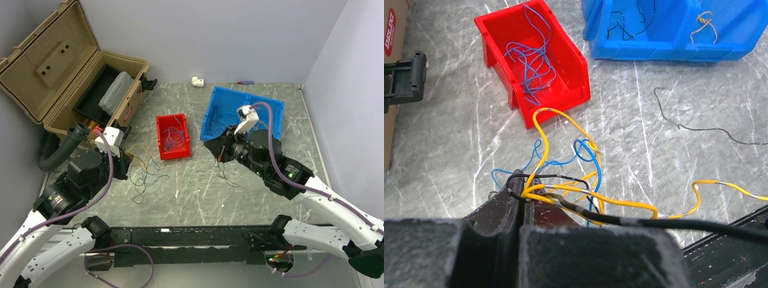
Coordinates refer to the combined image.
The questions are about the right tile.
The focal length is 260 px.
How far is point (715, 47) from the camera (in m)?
0.467
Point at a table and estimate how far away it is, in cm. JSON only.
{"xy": [446, 132], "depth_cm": 40.7}
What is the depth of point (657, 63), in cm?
50.7
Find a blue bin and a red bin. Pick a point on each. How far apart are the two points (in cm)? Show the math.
Blue bin: pixel (668, 46), depth ≈ 45.2 cm
Red bin: pixel (562, 101), depth ≈ 40.4 cm
Gap in the image plane ≈ 21.8 cm
Depth gap = 45.2 - 40.4 = 4.8 cm
Total distance = √(gap in the image plane² + depth gap²) = √(21.8² + 4.8²) = 22.3 cm
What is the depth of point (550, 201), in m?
0.096
